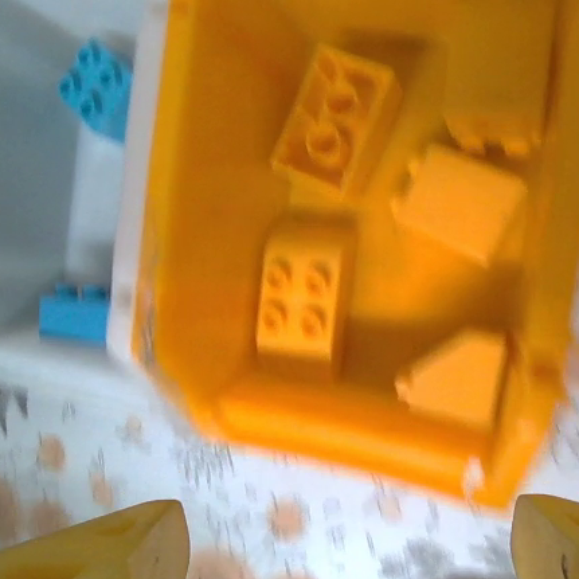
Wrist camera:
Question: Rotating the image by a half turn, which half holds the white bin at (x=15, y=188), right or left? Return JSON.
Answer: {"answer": "right"}

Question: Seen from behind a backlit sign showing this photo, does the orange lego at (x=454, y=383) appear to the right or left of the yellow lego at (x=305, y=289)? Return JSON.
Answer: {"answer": "left"}

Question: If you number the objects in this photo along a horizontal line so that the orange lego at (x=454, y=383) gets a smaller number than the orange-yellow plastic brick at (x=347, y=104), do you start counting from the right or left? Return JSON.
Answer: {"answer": "right"}

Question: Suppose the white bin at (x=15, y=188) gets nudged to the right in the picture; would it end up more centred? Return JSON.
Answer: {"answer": "yes"}

